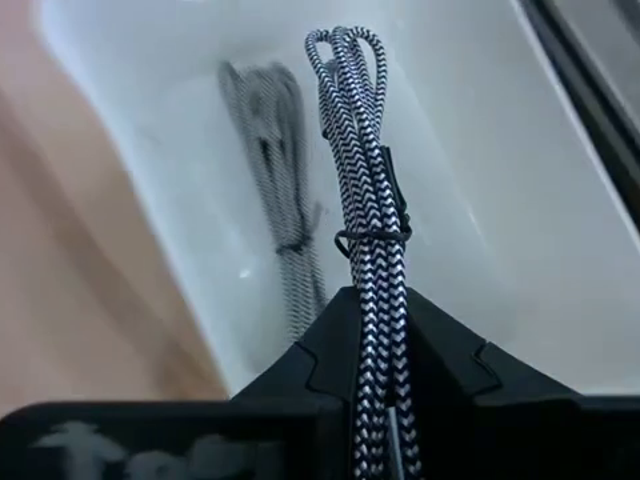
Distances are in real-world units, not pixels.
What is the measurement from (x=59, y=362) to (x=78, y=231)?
0.055 m

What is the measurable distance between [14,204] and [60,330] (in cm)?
5.7

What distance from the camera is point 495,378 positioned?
0.062 m

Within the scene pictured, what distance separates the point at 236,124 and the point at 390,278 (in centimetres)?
13.8

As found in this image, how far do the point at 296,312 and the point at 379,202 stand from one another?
0.102 metres

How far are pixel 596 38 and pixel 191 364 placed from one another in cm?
27.2

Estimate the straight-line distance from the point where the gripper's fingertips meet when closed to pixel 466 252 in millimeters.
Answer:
113

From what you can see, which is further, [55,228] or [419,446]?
[55,228]

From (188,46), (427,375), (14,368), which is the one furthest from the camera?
(188,46)

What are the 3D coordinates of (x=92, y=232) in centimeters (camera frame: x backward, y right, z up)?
(-19.3, -9.8, 0.3)

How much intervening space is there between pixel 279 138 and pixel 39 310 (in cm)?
12.6

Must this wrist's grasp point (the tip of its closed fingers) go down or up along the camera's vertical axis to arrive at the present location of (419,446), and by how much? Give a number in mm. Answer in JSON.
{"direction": "down", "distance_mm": 22}

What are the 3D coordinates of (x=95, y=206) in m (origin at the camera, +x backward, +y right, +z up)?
(-0.195, -0.098, 0.015)

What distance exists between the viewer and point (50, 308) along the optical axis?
18.8 centimetres

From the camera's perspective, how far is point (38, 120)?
196 millimetres

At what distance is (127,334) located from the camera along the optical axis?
7.48 inches

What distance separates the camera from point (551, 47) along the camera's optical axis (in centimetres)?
22.3

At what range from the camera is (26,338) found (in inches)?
7.32

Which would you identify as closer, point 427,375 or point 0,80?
point 427,375

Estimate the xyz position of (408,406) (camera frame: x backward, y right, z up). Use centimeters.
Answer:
(-8.3, 1.7, -3.2)

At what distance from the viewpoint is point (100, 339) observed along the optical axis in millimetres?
189

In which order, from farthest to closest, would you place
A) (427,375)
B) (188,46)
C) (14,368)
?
(188,46)
(14,368)
(427,375)

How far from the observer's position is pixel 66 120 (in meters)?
0.197

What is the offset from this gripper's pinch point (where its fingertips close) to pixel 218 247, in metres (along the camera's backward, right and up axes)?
(-0.089, -0.062, 0.014)

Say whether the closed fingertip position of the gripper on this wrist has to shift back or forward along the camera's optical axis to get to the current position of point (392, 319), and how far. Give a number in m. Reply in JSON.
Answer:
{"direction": "back", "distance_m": 0.020}

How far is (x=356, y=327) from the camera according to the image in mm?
82

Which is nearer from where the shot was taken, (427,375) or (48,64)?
(427,375)
